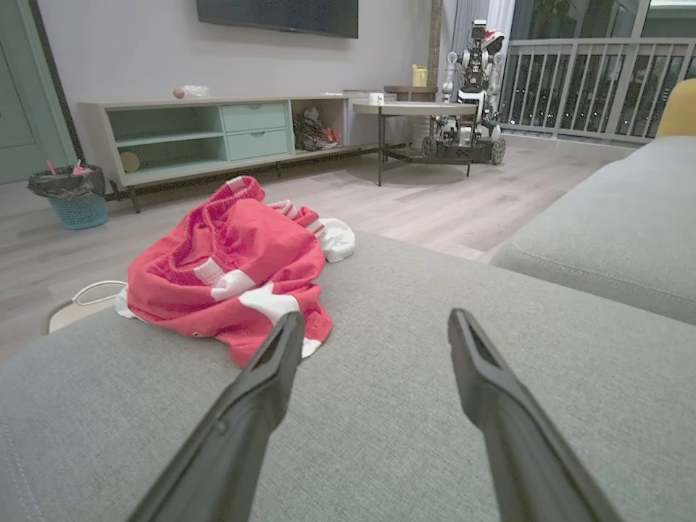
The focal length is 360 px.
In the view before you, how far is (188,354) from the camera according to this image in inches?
12.22

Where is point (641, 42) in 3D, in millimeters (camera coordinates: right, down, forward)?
(2522, -1889, 2965)

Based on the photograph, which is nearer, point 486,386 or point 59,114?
point 486,386

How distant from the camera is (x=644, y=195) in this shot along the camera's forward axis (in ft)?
2.455

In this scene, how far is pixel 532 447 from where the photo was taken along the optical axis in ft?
0.194

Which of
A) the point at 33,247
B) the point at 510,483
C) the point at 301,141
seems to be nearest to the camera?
the point at 510,483

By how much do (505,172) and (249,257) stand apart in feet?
9.093

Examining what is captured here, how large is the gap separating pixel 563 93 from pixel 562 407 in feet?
13.891

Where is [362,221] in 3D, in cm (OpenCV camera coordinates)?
(7.4, -19.0, 176.4)

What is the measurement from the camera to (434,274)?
42.6cm

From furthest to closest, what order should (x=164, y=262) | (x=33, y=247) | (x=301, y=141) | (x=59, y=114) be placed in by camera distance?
(x=301, y=141) → (x=59, y=114) → (x=33, y=247) → (x=164, y=262)

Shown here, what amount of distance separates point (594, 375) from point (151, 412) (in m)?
0.331

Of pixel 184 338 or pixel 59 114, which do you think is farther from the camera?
pixel 59 114

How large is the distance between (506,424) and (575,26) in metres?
4.533

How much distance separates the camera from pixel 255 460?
72 mm

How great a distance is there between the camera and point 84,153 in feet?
6.505

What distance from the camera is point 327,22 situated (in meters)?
2.664

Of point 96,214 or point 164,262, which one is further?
point 96,214

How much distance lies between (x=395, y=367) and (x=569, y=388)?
0.127m

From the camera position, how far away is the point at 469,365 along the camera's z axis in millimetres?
82

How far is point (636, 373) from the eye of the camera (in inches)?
9.88

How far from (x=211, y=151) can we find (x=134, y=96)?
0.461m

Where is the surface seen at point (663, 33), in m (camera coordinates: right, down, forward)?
(2.641, -1.923, 2.870)
